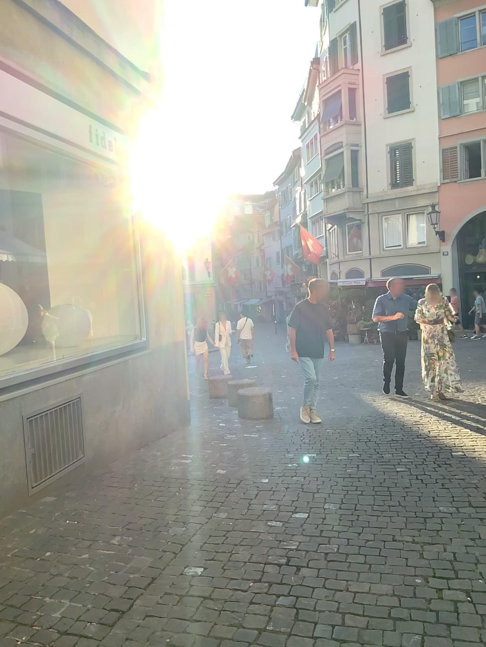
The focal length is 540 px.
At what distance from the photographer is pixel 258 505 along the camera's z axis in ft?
12.5

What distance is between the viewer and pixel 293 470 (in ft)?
15.3

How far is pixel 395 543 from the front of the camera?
3.11m

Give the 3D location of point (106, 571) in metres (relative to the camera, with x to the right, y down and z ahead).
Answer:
(-0.72, 1.36, 2.88)

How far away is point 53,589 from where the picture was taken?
2.70 metres

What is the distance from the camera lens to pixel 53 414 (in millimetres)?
4250

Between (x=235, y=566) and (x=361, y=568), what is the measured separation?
2.20 feet

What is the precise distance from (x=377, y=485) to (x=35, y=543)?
8.08 ft

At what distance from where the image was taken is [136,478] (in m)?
4.46

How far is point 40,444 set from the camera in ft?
13.4

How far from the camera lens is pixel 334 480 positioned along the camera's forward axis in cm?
434

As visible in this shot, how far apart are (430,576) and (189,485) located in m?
2.09

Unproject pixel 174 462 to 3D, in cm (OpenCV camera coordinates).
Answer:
(-61, 134, 492)

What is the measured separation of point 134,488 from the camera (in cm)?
421

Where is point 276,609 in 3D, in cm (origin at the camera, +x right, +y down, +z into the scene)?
(16, 135, 248)
